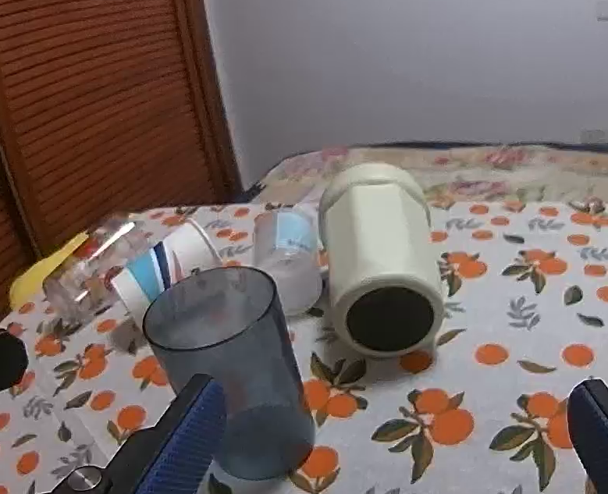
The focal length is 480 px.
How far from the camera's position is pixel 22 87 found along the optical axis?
0.843m

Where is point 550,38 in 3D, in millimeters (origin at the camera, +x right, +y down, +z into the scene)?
(1059, -947, 1789)

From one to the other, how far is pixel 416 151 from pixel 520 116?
2.916ft

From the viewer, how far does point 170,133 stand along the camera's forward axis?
131.2 centimetres

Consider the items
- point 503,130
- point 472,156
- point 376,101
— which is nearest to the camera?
point 472,156

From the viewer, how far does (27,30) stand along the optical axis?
2.722 feet

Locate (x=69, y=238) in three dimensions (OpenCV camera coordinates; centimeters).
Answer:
(-52.8, -1.9, 98.6)

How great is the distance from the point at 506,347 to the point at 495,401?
4.8 centimetres

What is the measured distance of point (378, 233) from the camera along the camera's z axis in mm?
301

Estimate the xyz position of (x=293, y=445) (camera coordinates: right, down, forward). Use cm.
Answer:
(-0.8, 10.3, 23.7)

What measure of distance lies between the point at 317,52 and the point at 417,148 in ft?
3.353

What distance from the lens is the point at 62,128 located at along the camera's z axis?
958mm

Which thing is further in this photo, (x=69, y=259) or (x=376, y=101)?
(x=376, y=101)

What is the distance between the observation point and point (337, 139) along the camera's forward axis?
2.440 m

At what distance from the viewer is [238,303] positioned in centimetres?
21.5

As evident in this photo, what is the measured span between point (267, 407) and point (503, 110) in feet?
7.114

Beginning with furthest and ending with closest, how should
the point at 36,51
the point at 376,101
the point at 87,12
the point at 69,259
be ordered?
the point at 376,101 > the point at 87,12 > the point at 36,51 > the point at 69,259

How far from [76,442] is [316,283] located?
212 mm

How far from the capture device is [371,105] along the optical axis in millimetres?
2284

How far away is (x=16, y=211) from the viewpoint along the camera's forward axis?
87.0 centimetres

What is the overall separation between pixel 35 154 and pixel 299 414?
2.993 feet

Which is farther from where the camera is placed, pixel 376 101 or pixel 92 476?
pixel 376 101

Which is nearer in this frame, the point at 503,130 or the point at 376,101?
the point at 503,130
